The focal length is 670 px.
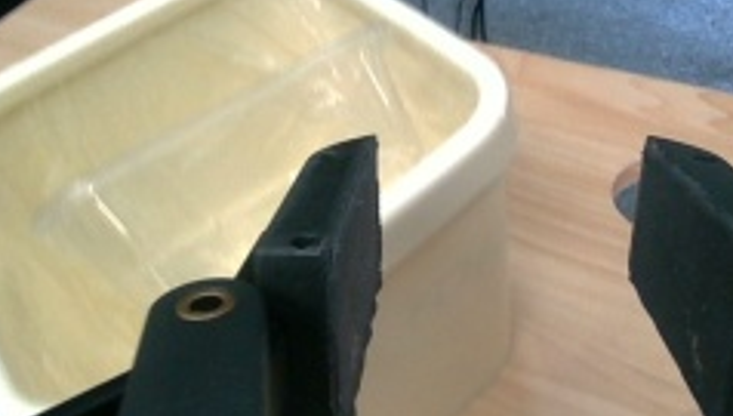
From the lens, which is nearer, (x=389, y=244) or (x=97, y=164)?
(x=389, y=244)

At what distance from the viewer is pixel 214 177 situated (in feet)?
0.972

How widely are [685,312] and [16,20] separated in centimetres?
62.8

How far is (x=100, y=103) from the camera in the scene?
27.1 centimetres

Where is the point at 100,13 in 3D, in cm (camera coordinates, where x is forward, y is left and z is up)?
(56.4, 21.6, 16.0)

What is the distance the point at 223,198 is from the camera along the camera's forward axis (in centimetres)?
29.9

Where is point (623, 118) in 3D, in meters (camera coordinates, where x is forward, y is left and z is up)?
(0.365, -0.146, 0.051)

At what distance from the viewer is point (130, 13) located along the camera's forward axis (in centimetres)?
26.2

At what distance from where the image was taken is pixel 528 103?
391 mm

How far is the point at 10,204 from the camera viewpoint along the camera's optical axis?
26.1 cm

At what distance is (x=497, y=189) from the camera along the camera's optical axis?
0.206 meters

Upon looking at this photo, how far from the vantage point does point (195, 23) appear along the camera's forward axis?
27.3cm

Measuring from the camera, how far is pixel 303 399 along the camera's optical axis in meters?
0.078

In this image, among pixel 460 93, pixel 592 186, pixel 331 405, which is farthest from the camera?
pixel 592 186

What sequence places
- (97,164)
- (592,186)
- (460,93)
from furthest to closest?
1. (592,186)
2. (97,164)
3. (460,93)

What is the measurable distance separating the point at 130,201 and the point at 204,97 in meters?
0.053

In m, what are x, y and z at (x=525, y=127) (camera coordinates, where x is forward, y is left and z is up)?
(0.378, -0.092, 0.046)

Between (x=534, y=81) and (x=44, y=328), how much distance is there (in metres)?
0.294

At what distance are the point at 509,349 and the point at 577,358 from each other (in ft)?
0.097

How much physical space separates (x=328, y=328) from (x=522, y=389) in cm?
22.9

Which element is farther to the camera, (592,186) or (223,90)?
(592,186)

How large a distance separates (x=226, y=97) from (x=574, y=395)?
7.69 inches

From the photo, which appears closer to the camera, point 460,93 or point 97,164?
point 460,93
